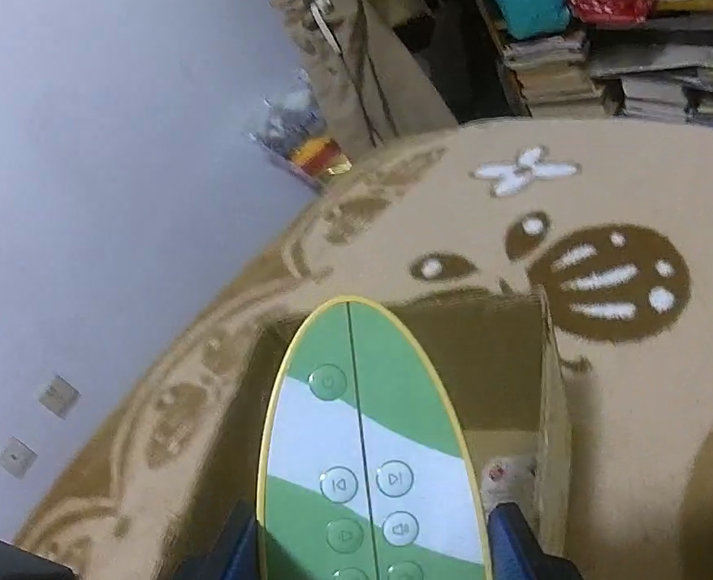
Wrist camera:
**Question:** Please tell me the depth of the spot at x=586, y=378 as seen from the camera.
**Answer:** 10in.

**Question:** I want to know how far the spot at x=69, y=445 is from the camera.
**Answer:** 44in.

**Question:** I want to know how far the spot at x=602, y=172 is from the camera.
**Answer:** 16in.

**Question:** Find how much deeper the spot at x=601, y=144 is than the spot at x=522, y=337 in this image.
**Answer:** 9in.

**Question:** Checking: how far is the spot at x=522, y=337 from the spot at x=602, y=172?
**Answer:** 11in.

**Question:** Which one's further back, the spot at x=67, y=241 or the spot at x=246, y=460?
**Answer:** The spot at x=67, y=241.

